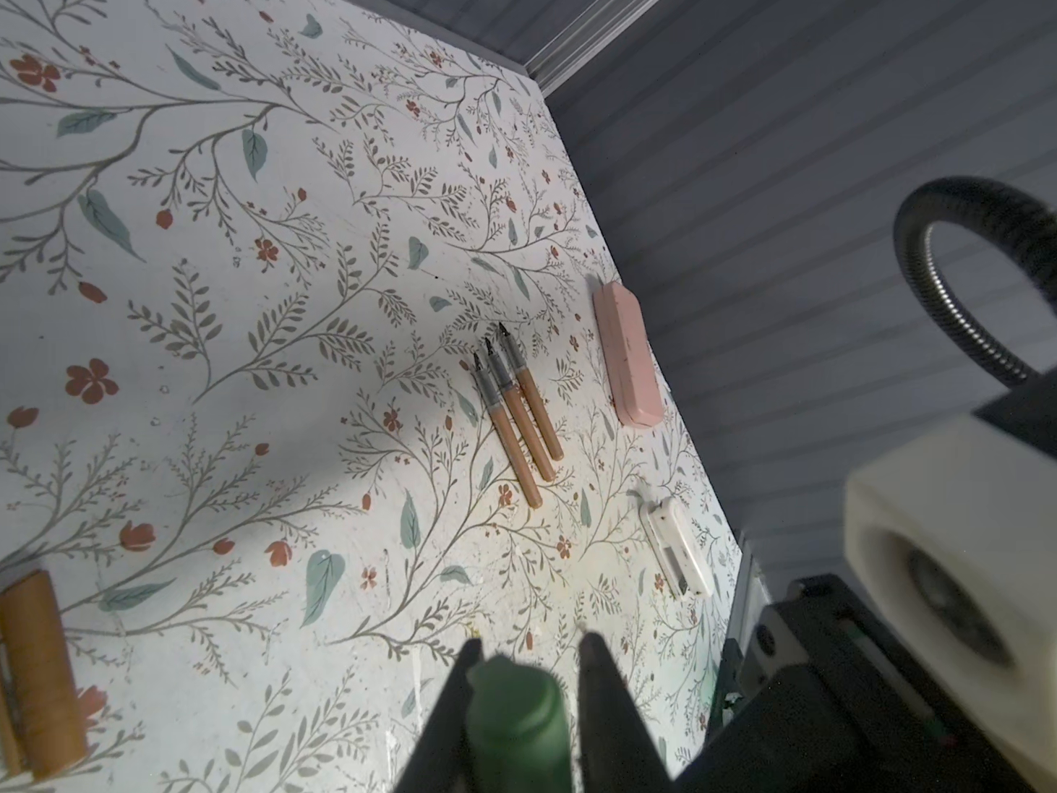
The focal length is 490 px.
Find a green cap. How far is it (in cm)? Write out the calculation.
Location: (518, 724)
Edges: (469, 742), (568, 731)
Size in pixels = sqrt((568 - 469)^2 + (742 - 731)^2) = 100 px
Real size: about 1.4 cm
Distance = focal length * real size / size in pixels = 490 * 1.4 / 100 = 6.9 cm
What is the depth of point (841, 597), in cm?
12.7
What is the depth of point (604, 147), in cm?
70.9
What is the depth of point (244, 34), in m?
0.302
